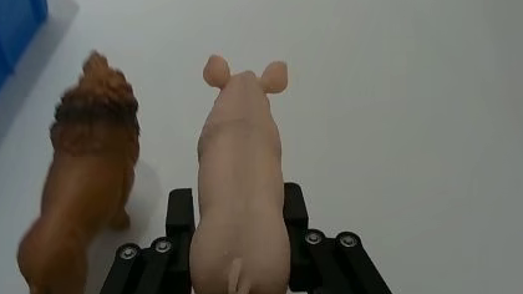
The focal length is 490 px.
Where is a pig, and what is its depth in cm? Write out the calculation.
Location: (240, 239)
Endpoints: (198, 180), (282, 180)
Size in pixels = 282 − 198 = 84 px
Real size ≈ 2.6 cm
Depth = focal length × real size ÷ size in pixels = 490 × 2.6 ÷ 84 = 15.2 cm
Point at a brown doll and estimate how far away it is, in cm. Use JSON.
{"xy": [94, 127], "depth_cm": 17.6}
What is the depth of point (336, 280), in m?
0.131
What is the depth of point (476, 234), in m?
0.222
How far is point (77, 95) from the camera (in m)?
0.178
